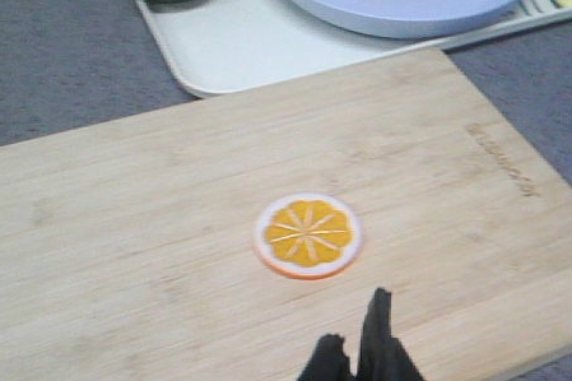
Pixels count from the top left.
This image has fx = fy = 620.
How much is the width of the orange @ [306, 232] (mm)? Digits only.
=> 56
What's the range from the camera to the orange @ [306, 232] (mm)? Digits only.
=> 333
